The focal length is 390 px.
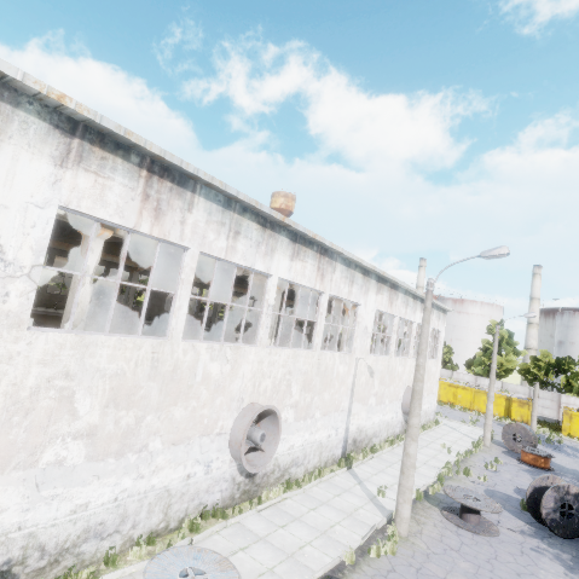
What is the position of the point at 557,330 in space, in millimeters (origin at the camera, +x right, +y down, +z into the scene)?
(50454, 7400, 78752)

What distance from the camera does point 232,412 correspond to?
13033 millimetres

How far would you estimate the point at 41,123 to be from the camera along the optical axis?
7136mm

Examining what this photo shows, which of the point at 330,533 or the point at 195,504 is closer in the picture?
the point at 195,504

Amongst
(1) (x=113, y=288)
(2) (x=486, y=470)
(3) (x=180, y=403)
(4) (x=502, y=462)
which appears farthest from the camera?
(1) (x=113, y=288)

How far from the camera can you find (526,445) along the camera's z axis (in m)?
30.3

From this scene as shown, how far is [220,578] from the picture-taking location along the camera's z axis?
865 centimetres

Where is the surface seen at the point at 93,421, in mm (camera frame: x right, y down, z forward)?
(-4582, 3038, 8878)

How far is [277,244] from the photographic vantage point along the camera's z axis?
46.4 ft

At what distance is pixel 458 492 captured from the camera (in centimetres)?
1710

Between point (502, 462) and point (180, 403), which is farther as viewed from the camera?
point (502, 462)

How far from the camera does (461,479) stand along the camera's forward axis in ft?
71.7

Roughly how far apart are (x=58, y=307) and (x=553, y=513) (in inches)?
1115

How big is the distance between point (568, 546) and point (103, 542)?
55.6 ft

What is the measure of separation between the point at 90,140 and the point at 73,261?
25.2 metres

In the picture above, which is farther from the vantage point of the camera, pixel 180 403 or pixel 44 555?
pixel 180 403

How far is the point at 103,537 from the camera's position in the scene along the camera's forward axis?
947 centimetres

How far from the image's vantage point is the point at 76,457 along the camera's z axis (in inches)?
340

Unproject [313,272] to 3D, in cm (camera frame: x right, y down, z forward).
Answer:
(95, -77, 1650)

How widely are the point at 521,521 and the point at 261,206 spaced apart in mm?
17203

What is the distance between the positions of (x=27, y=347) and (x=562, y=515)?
20679 millimetres

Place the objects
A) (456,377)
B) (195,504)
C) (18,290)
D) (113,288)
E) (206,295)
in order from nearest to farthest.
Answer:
(18,290), (195,504), (113,288), (206,295), (456,377)

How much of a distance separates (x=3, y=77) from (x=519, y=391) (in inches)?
2291
